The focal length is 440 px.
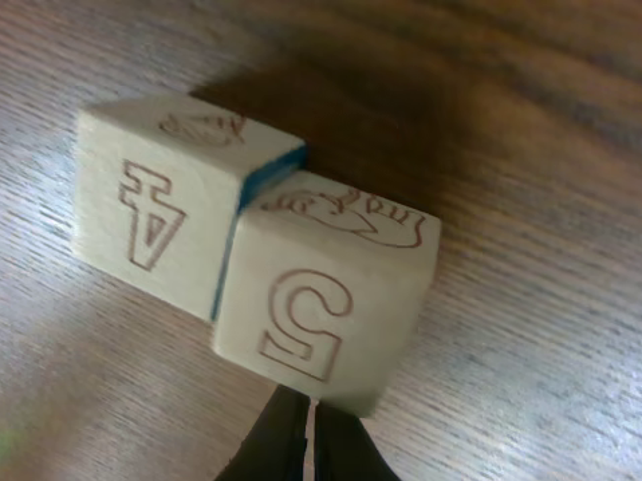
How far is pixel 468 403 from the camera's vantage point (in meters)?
0.102

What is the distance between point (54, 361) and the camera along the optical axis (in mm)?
142

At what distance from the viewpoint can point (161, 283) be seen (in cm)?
7.7

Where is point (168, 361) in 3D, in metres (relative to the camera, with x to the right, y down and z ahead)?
(-0.045, 0.035, 0.126)

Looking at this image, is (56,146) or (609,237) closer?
(609,237)

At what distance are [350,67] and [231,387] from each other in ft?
0.296

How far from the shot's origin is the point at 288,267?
67 millimetres

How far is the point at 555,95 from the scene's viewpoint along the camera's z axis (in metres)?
0.075

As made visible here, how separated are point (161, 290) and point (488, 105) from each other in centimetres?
6.7

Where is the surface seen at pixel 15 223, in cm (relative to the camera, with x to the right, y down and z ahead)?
(-9.0, -0.5, 12.4)

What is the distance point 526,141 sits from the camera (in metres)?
0.079

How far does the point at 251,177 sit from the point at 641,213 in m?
0.068

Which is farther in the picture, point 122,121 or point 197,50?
point 197,50

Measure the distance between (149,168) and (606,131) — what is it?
7.6 cm

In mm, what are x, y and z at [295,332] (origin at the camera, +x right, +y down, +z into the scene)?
(-4, 15, 71)

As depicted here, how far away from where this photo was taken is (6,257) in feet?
0.428

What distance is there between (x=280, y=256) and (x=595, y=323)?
0.214 feet

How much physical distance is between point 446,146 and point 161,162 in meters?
0.052

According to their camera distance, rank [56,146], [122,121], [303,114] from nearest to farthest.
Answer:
1. [122,121]
2. [303,114]
3. [56,146]

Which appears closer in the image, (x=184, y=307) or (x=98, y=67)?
(x=184, y=307)

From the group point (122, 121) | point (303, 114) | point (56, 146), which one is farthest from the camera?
point (56, 146)

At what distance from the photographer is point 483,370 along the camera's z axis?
98 mm

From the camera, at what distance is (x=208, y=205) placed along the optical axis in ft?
0.222
